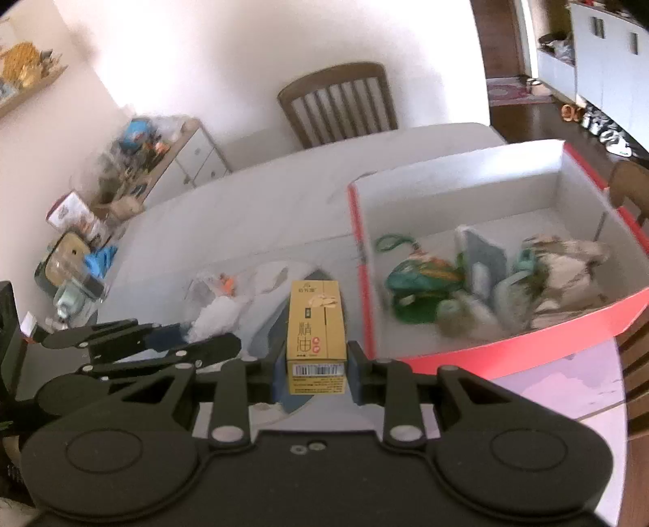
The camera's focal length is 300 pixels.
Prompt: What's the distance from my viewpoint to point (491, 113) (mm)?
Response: 1755

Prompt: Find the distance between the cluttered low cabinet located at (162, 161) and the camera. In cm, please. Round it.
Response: 103

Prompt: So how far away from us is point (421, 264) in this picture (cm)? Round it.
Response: 30

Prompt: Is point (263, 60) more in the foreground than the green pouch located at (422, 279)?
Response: nope

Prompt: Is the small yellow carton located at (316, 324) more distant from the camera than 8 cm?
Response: yep

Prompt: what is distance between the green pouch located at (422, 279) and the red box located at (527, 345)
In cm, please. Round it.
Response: 14

